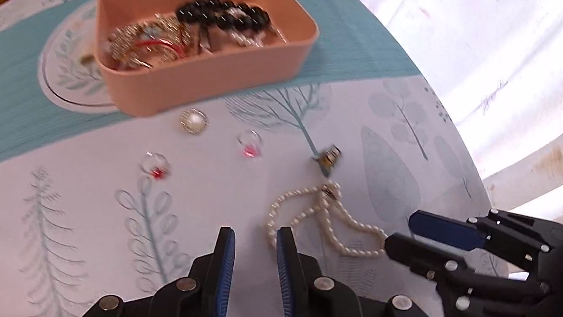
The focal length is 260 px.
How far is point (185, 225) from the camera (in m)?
0.157
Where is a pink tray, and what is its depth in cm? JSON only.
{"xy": [220, 84], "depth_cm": 18.5}
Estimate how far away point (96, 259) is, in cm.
13.6
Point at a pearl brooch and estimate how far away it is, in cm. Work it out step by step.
Location: (193, 120)
Edge pixels: (182, 113), (205, 129)
Size in the image = √((205 − 182)² + (129 − 113)²) = 28 px
Actual size ≈ 2.1 cm
Depth = focal length × actual size / size in the image = 260 × 2.1 / 28 = 19.5 cm
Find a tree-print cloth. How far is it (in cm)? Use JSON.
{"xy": [52, 236], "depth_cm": 13.4}
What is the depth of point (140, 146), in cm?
17.1
